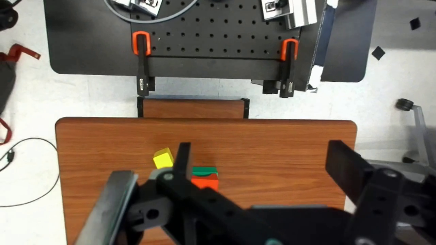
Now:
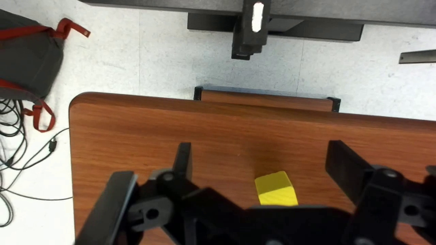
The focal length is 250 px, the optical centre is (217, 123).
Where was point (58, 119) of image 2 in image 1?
[14, 132]
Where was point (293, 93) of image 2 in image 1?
[216, 97]
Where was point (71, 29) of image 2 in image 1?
[22, 53]
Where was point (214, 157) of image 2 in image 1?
[135, 143]
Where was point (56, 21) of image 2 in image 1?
[7, 47]
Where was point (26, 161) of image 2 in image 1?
out of view
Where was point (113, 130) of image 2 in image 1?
[82, 135]
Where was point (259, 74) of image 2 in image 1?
[188, 83]
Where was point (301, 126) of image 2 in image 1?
[174, 125]
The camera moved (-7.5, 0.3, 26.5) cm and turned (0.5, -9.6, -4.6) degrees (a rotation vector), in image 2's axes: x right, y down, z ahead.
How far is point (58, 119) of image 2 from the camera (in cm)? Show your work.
Same point in image 1: (14, 132)
Lens distortion: small
With the camera's turn undone = (14, 132) rotated by (-0.5, 9.6, 4.6) degrees = (76, 120)
Disparity in x = 76 - 58 = 18 px
Pixels from centre = 76 - 217 = -141 px
Depth = (focal length · move right - pixels from centre · move ahead) / disparity = (250 · (-7.5) - (-141) · 26.5) / 18 = (-1875 - (-3736.5)) / 18 = 1861.5 / 18 = 103.4 cm
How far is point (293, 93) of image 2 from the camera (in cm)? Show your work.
Same point in image 1: (216, 97)
Lens distortion: small
With the camera's turn undone = (216, 97) rotated by (-0.5, 9.6, 4.6) degrees = (260, 101)
Disparity in x = 260 - 293 = -33 px
Pixels from centre = 260 - 217 = 43 px
Depth = (focal length · move right - pixels from centre · move ahead) / disparity = (250 · (-7.5) - 43 · 26.5) / (-33) = (-1875 - 1139.5) / (-33) = -3014.5 / (-33) = 91.3 cm
